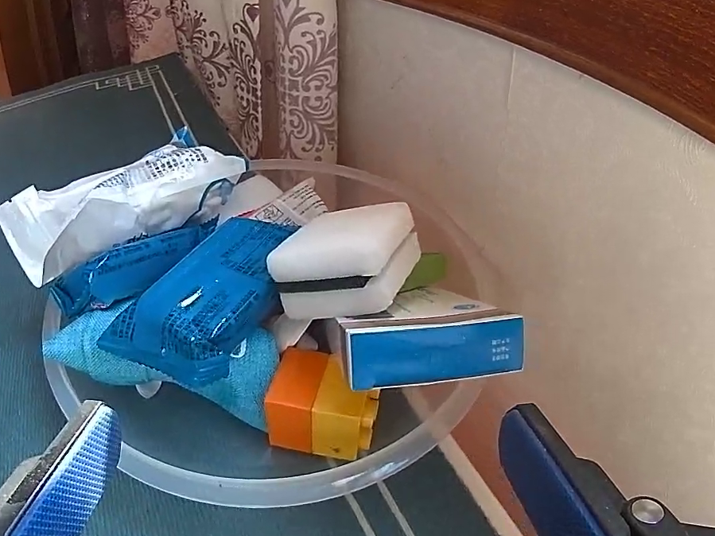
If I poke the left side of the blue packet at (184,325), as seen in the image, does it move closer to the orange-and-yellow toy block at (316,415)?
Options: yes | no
yes
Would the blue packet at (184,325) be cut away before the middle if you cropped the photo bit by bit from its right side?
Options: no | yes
no
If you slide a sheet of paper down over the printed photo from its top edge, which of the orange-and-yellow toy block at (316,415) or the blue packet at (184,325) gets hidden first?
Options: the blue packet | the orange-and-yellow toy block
the blue packet
